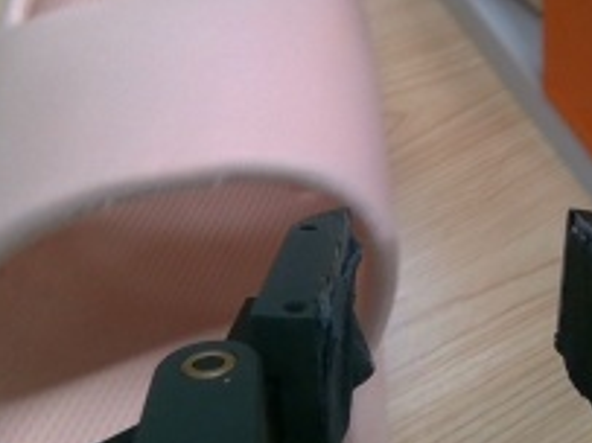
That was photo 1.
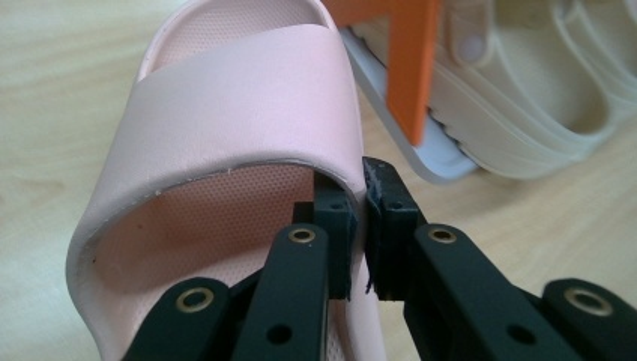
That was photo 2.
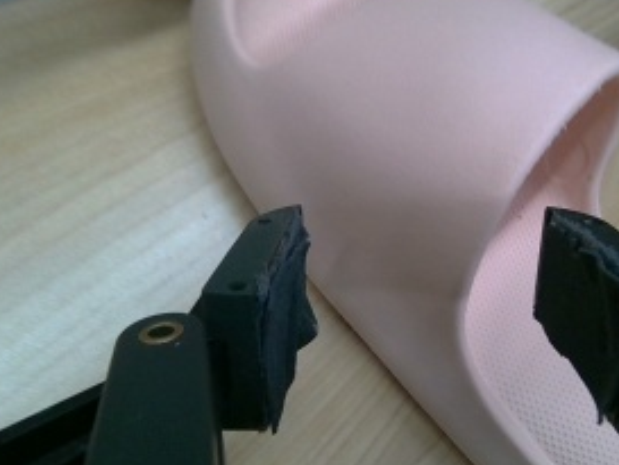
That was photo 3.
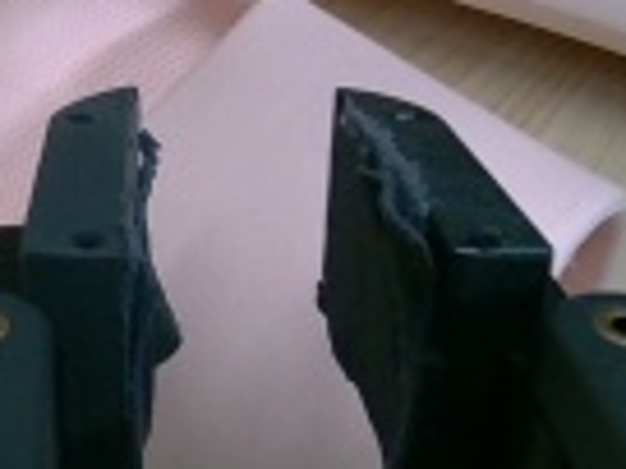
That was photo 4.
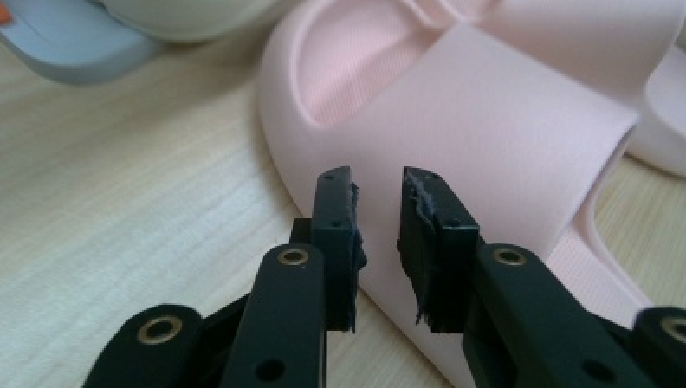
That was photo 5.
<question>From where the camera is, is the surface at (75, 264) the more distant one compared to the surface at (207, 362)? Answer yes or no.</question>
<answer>Yes</answer>
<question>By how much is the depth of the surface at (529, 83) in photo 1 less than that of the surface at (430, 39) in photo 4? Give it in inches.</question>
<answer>3</answer>
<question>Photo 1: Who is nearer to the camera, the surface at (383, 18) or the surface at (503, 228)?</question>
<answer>surface at (503, 228)</answer>
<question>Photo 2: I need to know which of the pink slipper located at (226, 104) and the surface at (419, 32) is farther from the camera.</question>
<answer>surface at (419, 32)</answer>
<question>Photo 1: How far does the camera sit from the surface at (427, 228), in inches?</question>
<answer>8</answer>
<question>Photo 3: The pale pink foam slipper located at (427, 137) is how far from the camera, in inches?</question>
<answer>5</answer>
